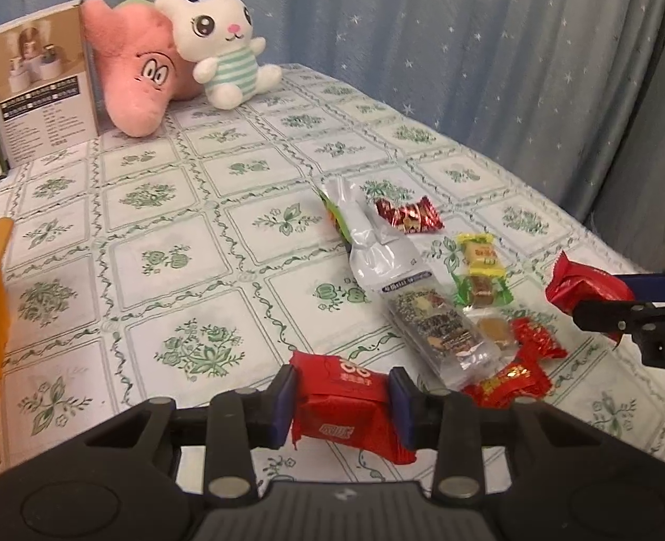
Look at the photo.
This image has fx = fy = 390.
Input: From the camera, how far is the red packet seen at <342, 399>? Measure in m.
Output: 0.133 m
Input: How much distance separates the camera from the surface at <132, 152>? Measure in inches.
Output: 15.1 in
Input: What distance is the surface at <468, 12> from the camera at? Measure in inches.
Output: 27.8 in
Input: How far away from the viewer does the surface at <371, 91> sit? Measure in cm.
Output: 81.9 cm
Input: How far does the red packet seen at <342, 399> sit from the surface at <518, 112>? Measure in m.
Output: 1.088 m
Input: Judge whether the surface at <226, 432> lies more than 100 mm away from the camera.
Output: no
